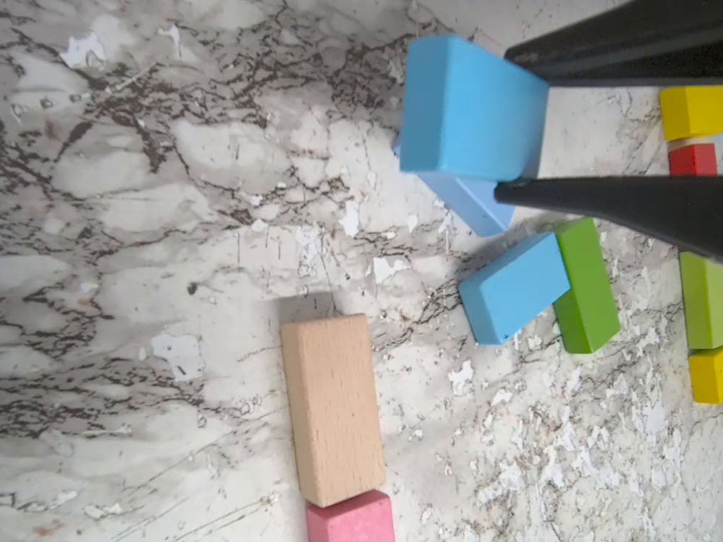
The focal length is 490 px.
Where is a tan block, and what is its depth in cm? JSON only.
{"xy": [330, 375], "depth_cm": 17.2}
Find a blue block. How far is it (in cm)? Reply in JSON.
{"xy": [514, 290], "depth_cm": 21.9}
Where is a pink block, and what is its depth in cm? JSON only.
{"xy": [349, 529], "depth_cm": 17.0}
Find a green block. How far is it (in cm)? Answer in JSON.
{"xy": [587, 311], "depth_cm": 24.3}
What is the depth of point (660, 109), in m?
0.314
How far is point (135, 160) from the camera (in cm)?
15.4
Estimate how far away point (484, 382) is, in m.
0.229
